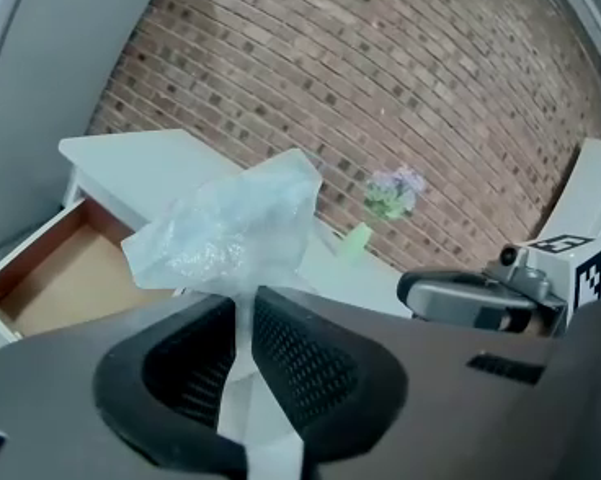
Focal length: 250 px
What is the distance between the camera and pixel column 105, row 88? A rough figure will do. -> 70 centimetres
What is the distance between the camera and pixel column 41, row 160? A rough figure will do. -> 59 centimetres
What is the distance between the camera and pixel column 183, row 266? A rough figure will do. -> 10 centimetres
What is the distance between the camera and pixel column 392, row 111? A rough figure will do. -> 91 centimetres
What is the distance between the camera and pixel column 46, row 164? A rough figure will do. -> 63 centimetres
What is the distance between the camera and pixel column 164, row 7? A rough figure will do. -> 60 centimetres
